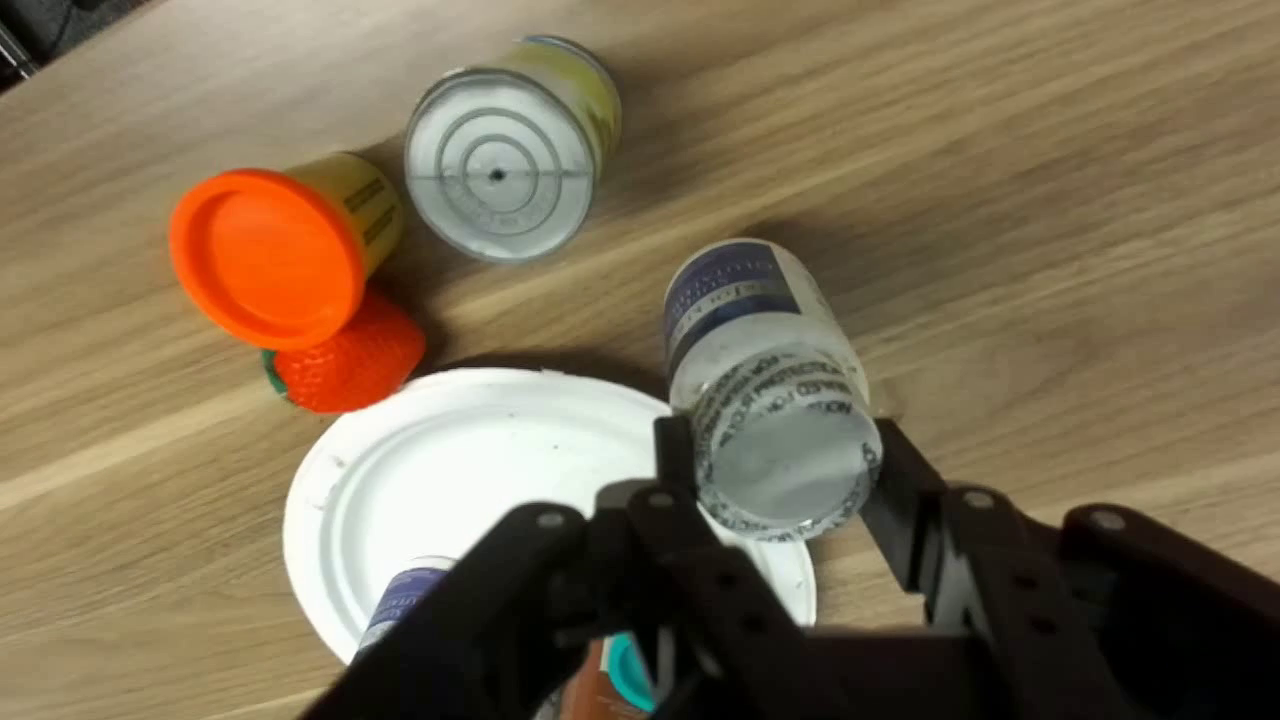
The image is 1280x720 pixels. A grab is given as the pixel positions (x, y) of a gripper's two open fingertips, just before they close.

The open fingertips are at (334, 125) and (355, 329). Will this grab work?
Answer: Yes

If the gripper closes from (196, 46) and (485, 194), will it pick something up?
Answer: No

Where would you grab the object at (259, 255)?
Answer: [[228, 124], [395, 324]]

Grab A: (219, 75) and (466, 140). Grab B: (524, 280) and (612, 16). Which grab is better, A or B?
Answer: B

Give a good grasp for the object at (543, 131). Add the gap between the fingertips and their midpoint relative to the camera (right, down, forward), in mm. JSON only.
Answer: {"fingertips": [[429, 37], [614, 234]], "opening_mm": 68, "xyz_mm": [-31, -59, 195]}

